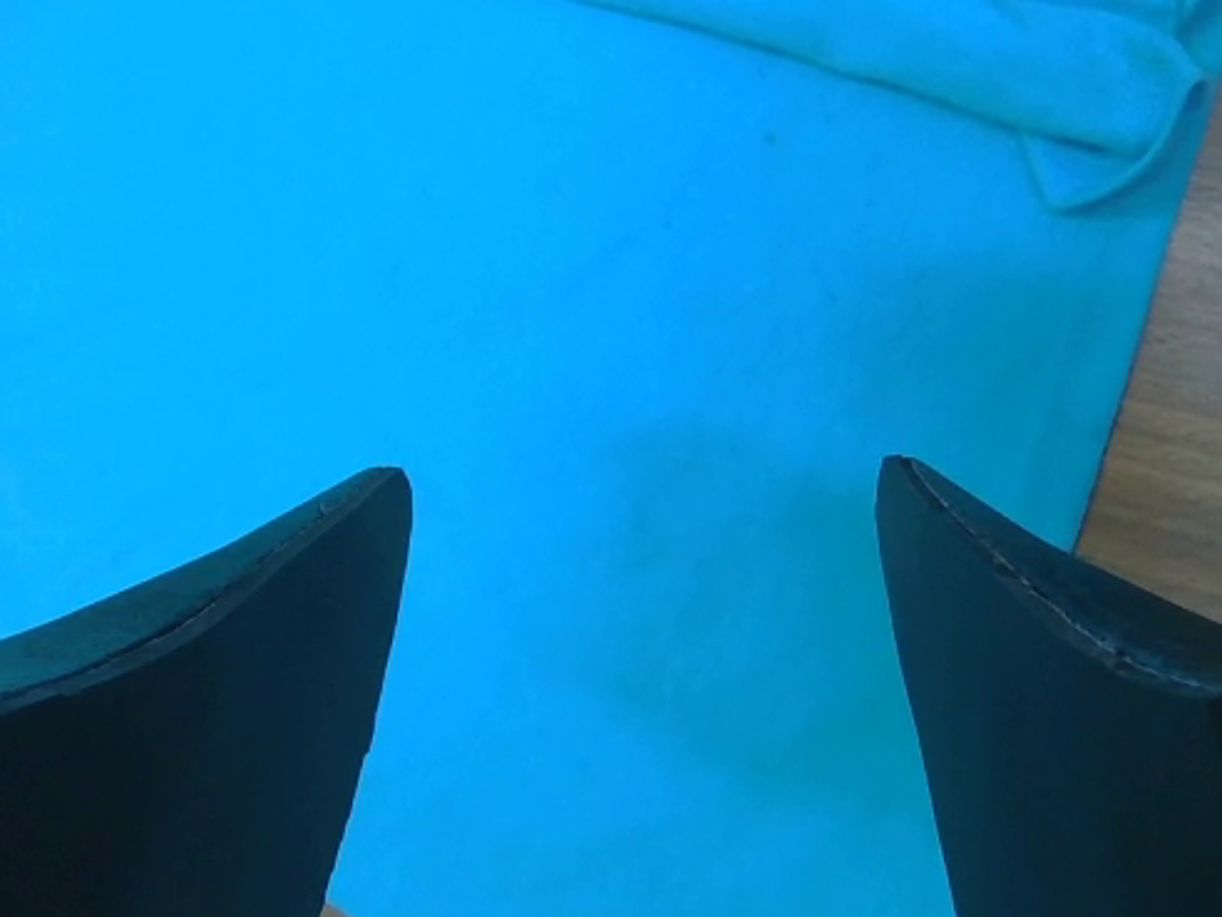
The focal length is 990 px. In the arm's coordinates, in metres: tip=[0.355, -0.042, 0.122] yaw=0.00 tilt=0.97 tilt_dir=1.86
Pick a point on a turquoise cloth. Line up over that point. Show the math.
Turquoise cloth: at (612, 147)
Where the gripper would land: (809, 452)
Error right in the image ≈ -0.050 m
Error up in the image ≈ 0.078 m
Image right, in the arm's axes = (cos(yaw), sin(yaw)) = (cos(0.00), sin(0.00)) = (1.000, 0.000)
Image up, in the arm's axes = (-sin(yaw), cos(yaw)) = (0.000, 1.000)
Move = error right × image right + error up × image up = -0.050 × (1.000, 0.000) + 0.078 × (0.000, 1.000) = (-0.050, 0.078) m
New position = tip + move = (0.355, -0.042) + (-0.050, 0.078) = (0.305, 0.036) m
Length of the move = √((-0.050)² + 0.078²) = 0.093 m
Lined up before the move (within 0.02 m)? 0.093 ≥ 0.02, so no
